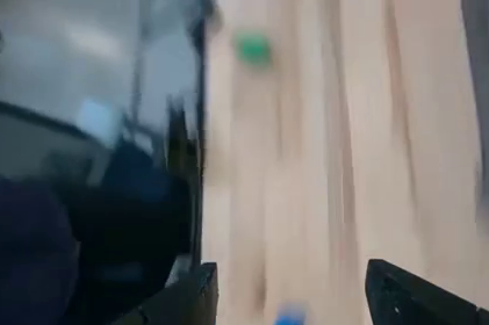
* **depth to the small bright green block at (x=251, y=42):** 15 inches
